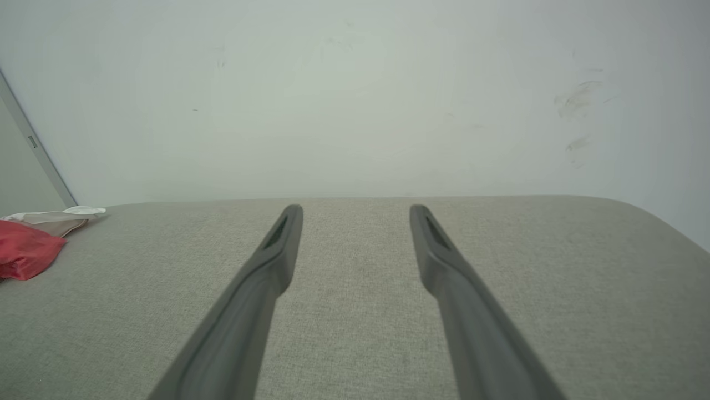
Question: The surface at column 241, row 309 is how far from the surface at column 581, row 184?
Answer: 742 millimetres

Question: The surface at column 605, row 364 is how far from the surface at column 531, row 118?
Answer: 485 millimetres

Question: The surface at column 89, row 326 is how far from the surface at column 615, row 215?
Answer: 654 millimetres

